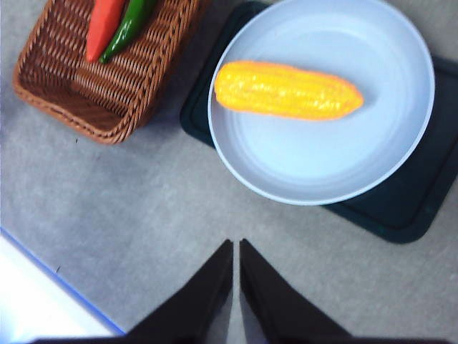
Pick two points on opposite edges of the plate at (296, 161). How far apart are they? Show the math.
True size ~ 19.5 cm
Endpoints: (208, 102), (432, 102)
Size in pixels = 432 - 208 = 224 px
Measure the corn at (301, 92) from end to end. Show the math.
True size ~ 13.4 cm
Endpoints: (215, 82), (362, 100)
Size in pixels = sqrt((362 - 215)**2 + (100 - 82)**2) = 148 px
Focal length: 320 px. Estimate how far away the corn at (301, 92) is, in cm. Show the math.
Distance = focal length * true size / size in pixels = 320 * 13.4 / 148 = 29.0 cm
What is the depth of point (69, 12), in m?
0.387
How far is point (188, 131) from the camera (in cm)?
35.3
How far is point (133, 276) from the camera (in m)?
0.353
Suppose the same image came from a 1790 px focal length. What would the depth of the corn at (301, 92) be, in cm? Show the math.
Distance = focal length * true size / size in pixels = 1790 * 13.4 / 148 = 162.1 cm
